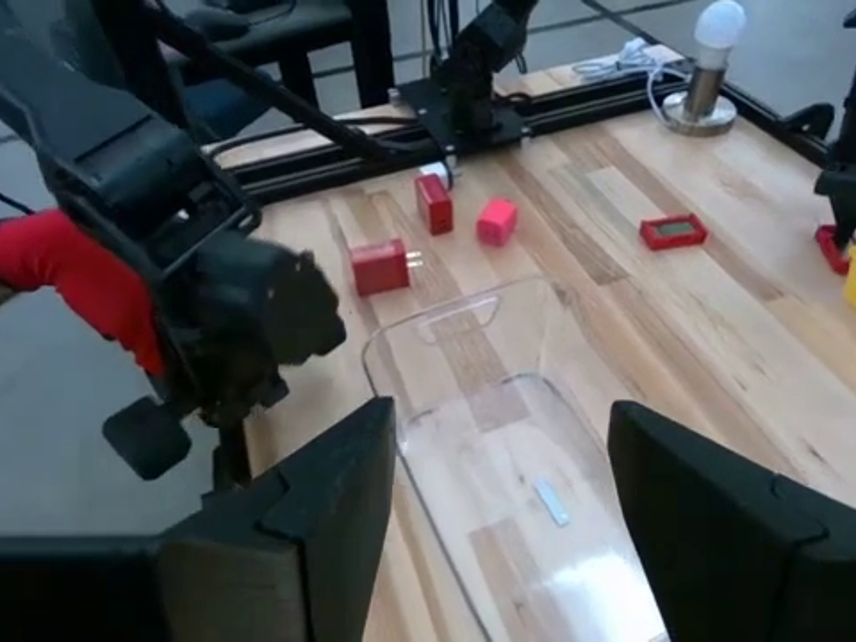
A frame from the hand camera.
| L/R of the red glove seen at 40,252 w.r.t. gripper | left |
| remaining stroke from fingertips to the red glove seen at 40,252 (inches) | 9.4 |
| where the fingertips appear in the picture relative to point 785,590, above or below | above |
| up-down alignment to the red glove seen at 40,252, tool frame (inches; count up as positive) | -1.0 |
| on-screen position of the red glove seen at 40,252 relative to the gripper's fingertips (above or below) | above |
